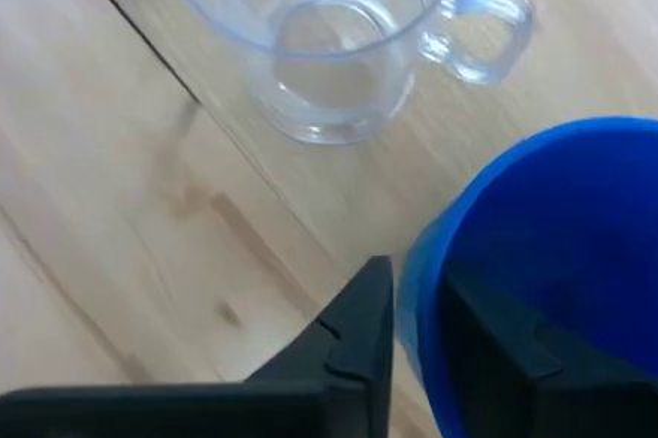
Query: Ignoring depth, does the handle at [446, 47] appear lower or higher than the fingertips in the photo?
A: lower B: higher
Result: B: higher
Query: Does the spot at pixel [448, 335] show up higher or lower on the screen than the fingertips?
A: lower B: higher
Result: A: lower
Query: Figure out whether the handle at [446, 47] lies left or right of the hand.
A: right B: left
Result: A: right
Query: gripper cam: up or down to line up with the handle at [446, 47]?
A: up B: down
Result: A: up
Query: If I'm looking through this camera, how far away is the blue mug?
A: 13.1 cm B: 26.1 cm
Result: A: 13.1 cm
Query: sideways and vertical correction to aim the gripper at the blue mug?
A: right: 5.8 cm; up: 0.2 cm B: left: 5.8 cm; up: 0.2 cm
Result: A: right: 5.8 cm; up: 0.2 cm
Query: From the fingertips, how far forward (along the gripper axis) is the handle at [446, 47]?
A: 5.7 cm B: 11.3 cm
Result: B: 11.3 cm
